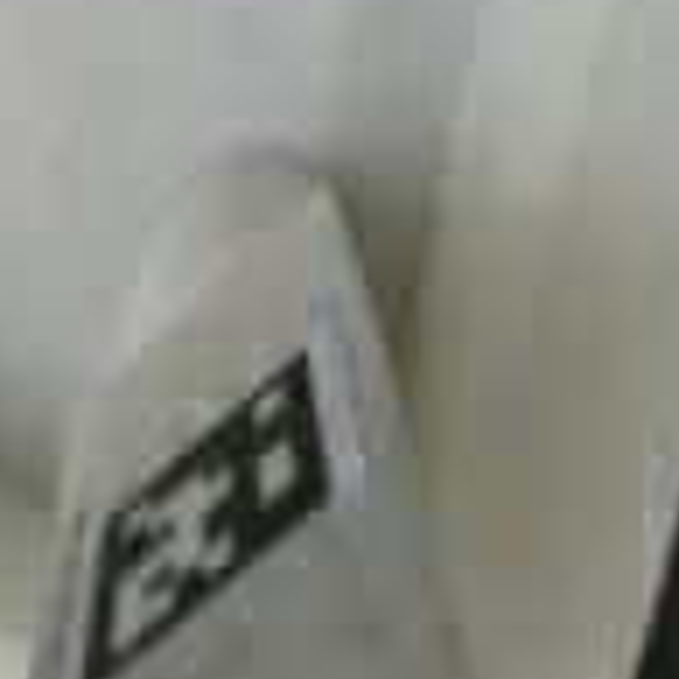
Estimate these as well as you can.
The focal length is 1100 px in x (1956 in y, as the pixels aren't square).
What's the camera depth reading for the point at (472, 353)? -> Around 12 centimetres.
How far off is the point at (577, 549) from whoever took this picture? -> That's 13 centimetres.
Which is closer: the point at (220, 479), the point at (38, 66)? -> The closer one is the point at (220, 479).
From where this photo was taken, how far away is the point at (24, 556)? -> Close to 14 centimetres.
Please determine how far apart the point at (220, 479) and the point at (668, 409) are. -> Straight line: 6 centimetres.
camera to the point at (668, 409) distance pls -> 13 centimetres.
